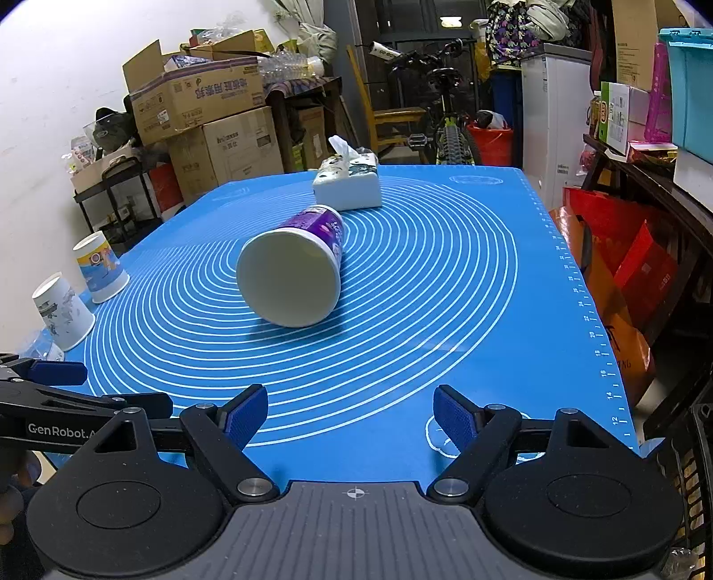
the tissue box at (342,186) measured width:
9 centimetres.
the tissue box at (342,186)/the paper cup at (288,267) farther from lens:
The tissue box.
